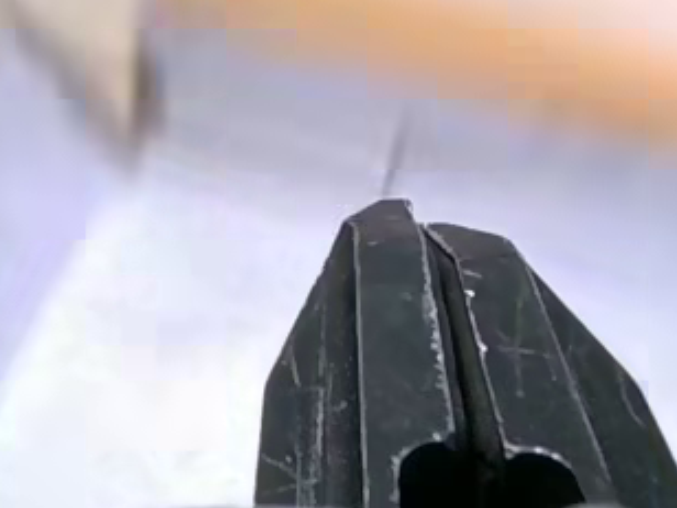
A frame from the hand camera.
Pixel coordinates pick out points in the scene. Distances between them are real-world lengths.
what is distance between the point at x=341, y=337 and the point at x=513, y=377
14 millimeters

More than 40 millimeters between the camera and the point at x=579, y=425?
A. No B. Yes
B

Q: distance between the point at x=139, y=216 and the point at x=579, y=425?
A. 672 millimeters B. 387 millimeters C. 129 millimeters D. 223 millimeters
D

Of the two, the point at x=519, y=337 and the point at x=163, y=218, which is closest to the camera?
A. the point at x=163, y=218 B. the point at x=519, y=337
B

Estimate the camera's range to the point at x=139, y=216.
A. 126 millimeters B. 271 millimeters
B

What's the length of the vector from the point at x=97, y=243 to the point at x=163, y=218?
A. 59 millimeters B. 99 millimeters C. 21 millimeters D. 36 millimeters
C

